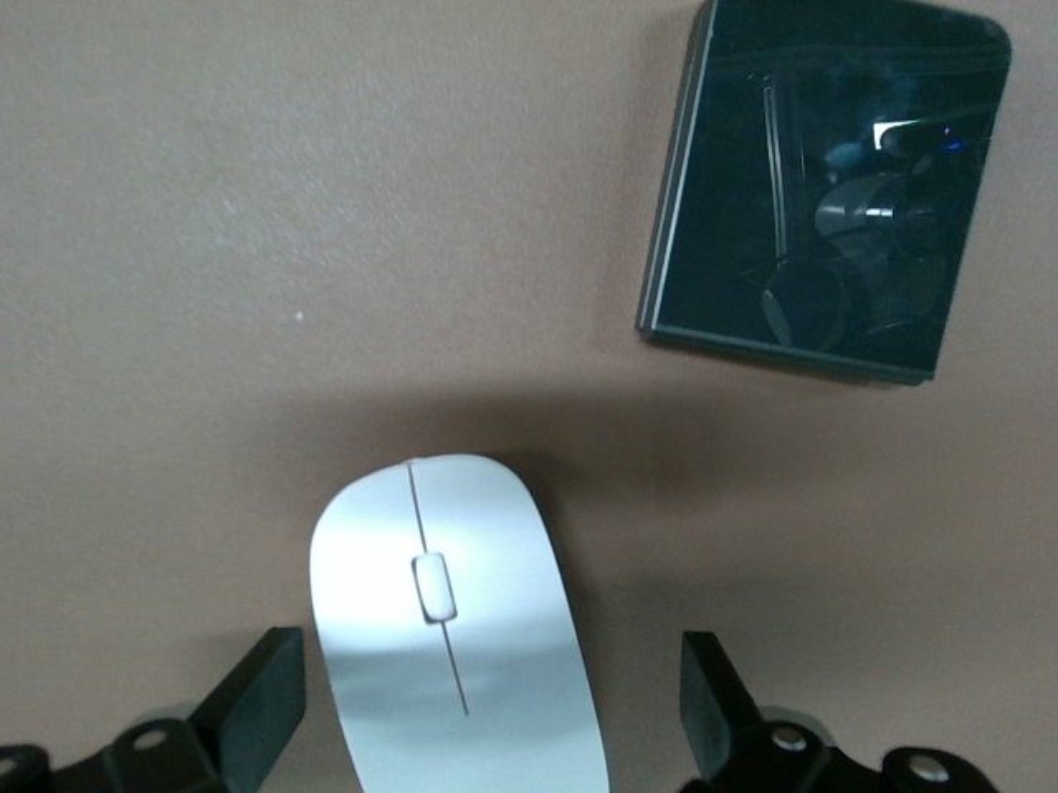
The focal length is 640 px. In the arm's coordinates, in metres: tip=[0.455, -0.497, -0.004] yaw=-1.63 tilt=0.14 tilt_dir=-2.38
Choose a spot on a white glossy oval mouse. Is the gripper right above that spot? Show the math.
White glossy oval mouse: at (450, 625)
Going straight down, the gripper lands at: (493, 645)
Error right in the picture: about -0.010 m
Error up in the picture: about 0.015 m
Picture right, in the arm's axes = (cos(yaw), sin(yaw)) = (cos(-1.63), sin(-1.63)) = (-0.059, -0.998)
Picture up, in the arm's axes = (-sin(yaw), cos(yaw)) = (0.998, -0.059)
Move = error right * picture right + error up * picture up = -0.010 * (-0.059, -0.998) + 0.015 * (0.998, -0.059) = (0.016, 0.009) m
Target = tip + move = (0.455, -0.497) + (0.016, 0.009) = (0.471, -0.488) m
Distance to move = sqrt(0.016^2 + 0.009^2) = 0.018 m
Lined up (within 0.02 m)? 0.018 < 0.02, so yes
